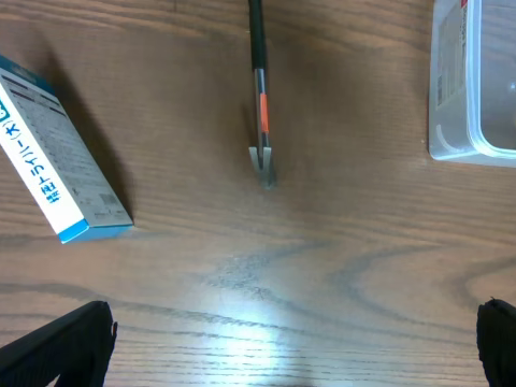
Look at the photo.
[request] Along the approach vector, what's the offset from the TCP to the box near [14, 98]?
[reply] About 0.168 metres.
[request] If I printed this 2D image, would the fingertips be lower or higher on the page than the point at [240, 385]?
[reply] The fingertips are higher in the 2D image.
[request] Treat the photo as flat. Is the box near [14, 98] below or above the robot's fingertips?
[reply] The box near [14, 98] appears above the robot's fingertips in the photo.
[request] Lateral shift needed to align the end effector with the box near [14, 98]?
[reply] From here, 0.198 metres to the left.
